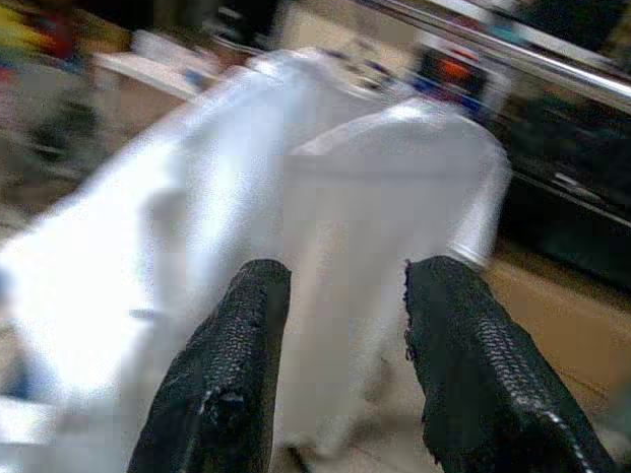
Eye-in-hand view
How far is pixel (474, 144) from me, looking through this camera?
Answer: Approximately 49.8 cm.
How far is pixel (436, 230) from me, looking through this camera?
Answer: Approximately 54.5 cm.
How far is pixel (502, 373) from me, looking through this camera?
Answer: Approximately 6.1 cm.
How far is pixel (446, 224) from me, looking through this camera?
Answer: Approximately 54.0 cm.
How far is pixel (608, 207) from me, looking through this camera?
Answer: Approximately 87.6 cm.
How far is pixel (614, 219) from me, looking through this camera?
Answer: Approximately 87.6 cm.
